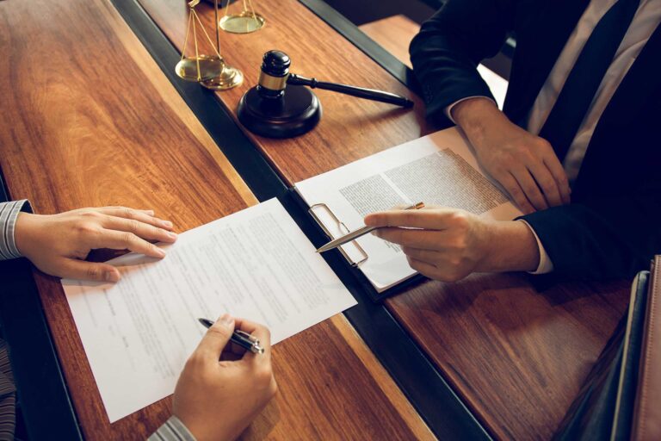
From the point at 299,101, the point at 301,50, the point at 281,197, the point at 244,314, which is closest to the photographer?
the point at 244,314

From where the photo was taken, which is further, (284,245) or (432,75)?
(432,75)

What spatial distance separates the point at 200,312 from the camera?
2.24ft

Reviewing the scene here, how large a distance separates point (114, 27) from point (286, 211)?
78cm

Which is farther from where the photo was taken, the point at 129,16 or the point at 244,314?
the point at 129,16

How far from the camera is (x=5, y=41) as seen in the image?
3.73 ft

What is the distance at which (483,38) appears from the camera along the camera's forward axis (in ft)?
3.96

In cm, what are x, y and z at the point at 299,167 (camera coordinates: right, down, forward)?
(-6, -11, 93)

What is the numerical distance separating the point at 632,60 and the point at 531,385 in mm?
652

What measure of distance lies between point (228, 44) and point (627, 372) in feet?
3.71

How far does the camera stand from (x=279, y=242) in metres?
0.79

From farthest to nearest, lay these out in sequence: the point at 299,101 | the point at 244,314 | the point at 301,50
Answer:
the point at 301,50 → the point at 299,101 → the point at 244,314

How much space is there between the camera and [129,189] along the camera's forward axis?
85 cm

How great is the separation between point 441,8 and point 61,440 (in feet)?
4.06

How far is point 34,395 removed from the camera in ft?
1.95

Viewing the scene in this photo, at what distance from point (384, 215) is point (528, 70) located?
1.98 feet

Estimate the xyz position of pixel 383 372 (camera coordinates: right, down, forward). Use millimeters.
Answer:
(74, 214, 658)

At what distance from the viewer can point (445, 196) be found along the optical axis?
2.90 feet

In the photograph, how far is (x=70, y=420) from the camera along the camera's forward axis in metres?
0.57

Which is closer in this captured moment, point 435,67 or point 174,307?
point 174,307

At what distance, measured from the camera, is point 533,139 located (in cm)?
95

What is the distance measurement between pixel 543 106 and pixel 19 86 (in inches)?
46.3

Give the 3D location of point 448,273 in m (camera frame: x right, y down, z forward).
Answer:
(0.19, 0.08, 0.74)
